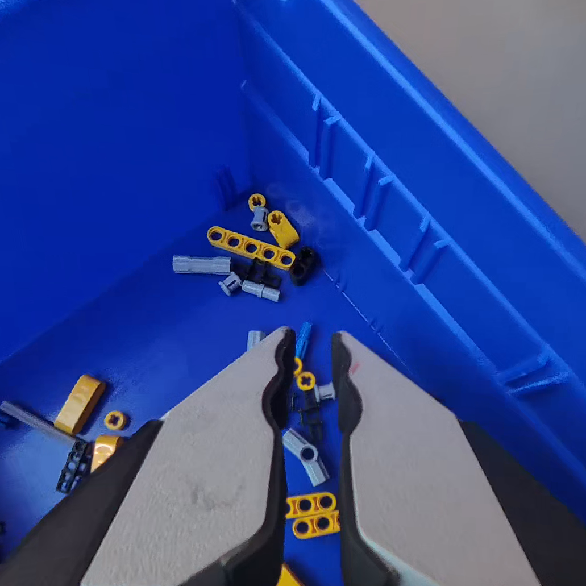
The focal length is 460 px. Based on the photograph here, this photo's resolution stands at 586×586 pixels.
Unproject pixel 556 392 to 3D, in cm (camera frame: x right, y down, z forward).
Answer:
(7.1, 2.7, 11.6)

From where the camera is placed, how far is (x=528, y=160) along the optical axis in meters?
0.223

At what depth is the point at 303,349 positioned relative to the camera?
187mm

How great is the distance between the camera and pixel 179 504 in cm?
7.2

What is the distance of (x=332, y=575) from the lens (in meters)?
0.157

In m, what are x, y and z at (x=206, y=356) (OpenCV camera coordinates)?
(-0.036, 0.029, 0.191)

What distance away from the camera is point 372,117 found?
4.94 inches

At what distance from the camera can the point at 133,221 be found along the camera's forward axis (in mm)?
187

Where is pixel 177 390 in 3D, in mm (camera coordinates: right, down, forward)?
(-47, 42, 186)

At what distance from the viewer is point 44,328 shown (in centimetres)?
19.5

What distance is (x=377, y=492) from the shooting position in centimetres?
7.3

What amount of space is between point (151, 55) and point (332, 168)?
0.196 feet

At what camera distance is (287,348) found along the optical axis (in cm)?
12.2
